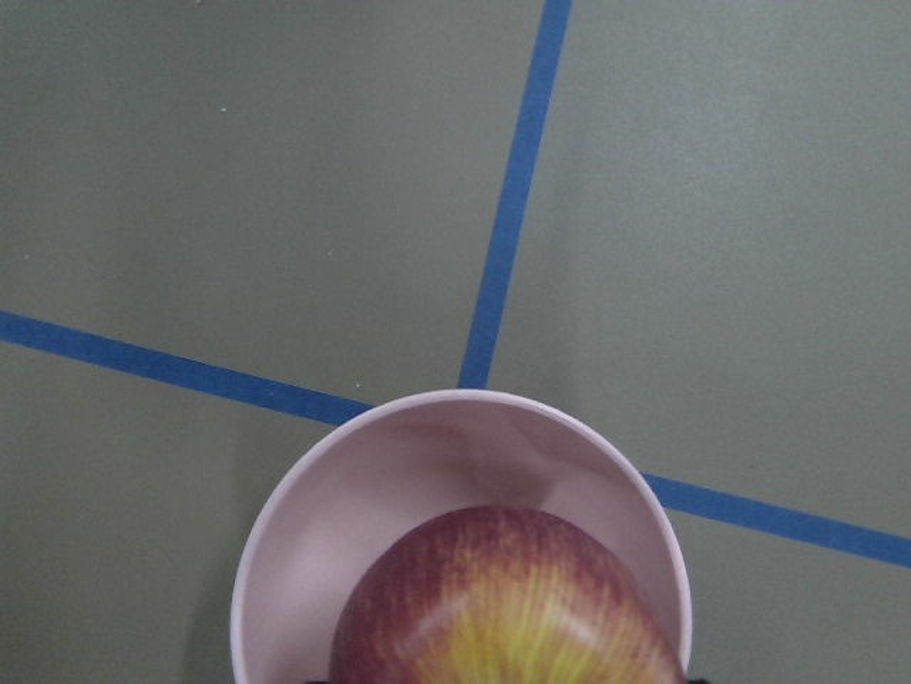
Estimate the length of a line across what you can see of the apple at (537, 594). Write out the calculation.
Actual span ~ 7.1 cm
Edge pixels: (350, 594), (638, 594)
Apparent span = 638 - 350 = 288 px
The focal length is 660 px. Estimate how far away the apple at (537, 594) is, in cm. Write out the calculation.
Depth = focal length * actual span / apparent span = 660 * 7.1 / 288 = 16.3 cm
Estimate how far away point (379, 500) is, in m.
0.21
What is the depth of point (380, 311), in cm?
23.7
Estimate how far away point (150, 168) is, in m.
0.24
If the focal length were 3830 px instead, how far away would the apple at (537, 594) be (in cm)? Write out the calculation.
Depth = focal length * actual span / apparent span = 3830 * 7.1 / 288 = 94.4 cm
